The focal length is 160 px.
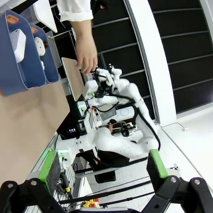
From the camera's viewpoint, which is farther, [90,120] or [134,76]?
[134,76]

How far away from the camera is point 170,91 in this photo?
357.1 cm

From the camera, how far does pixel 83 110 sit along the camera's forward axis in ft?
7.122

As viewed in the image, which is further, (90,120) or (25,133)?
(90,120)

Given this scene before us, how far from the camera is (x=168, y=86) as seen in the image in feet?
11.658

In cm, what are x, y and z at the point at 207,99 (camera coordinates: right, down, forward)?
(264.0, -19.7, 361.3)

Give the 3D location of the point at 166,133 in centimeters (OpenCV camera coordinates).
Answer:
(129.1, 57.2, 328.3)

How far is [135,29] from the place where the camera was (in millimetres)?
3451

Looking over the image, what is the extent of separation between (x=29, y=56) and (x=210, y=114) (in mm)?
3896

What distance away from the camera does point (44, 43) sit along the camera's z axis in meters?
0.743

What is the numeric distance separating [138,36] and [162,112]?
6.031 feet

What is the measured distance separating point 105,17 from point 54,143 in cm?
334.4

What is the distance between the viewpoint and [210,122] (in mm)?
2991

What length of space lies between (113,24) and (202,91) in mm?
2727

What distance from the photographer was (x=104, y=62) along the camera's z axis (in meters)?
3.663

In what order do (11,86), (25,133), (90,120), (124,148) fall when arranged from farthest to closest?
(90,120) > (124,148) > (25,133) > (11,86)

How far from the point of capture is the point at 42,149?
587 millimetres
